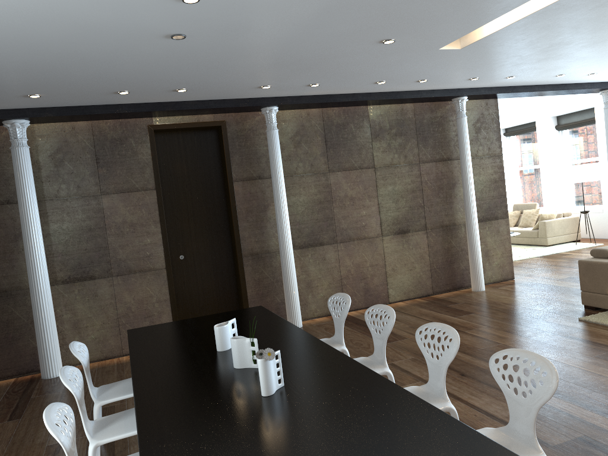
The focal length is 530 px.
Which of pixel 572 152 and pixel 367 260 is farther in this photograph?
pixel 572 152

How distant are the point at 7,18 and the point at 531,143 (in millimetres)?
13439

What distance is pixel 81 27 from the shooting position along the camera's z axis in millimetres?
3571

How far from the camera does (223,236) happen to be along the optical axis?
7127 mm

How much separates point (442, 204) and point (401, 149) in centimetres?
108

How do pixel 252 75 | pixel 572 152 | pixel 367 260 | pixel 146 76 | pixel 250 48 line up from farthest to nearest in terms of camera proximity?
pixel 572 152, pixel 367 260, pixel 252 75, pixel 146 76, pixel 250 48

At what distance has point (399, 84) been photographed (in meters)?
6.80

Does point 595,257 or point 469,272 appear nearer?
point 595,257

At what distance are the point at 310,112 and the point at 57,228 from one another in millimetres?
3562

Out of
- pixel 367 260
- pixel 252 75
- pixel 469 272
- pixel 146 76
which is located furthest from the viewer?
pixel 469 272

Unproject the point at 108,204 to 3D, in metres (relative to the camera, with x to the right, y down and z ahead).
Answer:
(-2.38, -0.29, 6.41)

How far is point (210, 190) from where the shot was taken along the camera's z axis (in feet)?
23.2

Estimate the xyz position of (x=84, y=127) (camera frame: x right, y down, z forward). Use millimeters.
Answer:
(-2635, -1206, 6307)

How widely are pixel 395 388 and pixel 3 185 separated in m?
5.39

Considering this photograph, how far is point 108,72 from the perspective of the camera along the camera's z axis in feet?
15.5

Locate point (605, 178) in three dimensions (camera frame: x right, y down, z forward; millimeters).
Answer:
(6687, -1100, 11685)

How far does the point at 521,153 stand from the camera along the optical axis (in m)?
14.5

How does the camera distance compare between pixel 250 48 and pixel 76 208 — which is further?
pixel 76 208

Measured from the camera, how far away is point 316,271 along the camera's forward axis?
7.33m

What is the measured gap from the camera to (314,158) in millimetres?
7307

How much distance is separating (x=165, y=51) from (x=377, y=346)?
9.46 feet

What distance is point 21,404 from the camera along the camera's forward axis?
5.15 m

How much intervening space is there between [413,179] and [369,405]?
587cm
